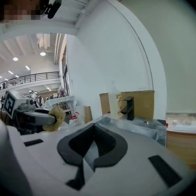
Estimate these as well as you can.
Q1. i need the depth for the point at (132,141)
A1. 13.0 inches.

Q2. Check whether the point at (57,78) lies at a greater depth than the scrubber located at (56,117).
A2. Yes.

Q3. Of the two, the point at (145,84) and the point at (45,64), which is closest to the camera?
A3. The point at (145,84).

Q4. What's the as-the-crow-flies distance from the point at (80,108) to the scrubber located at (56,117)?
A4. 44.0 inches.

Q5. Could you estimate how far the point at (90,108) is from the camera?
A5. 44.3 inches.

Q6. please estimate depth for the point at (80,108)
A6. 47.8 inches.

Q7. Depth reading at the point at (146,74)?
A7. 13.8 inches.

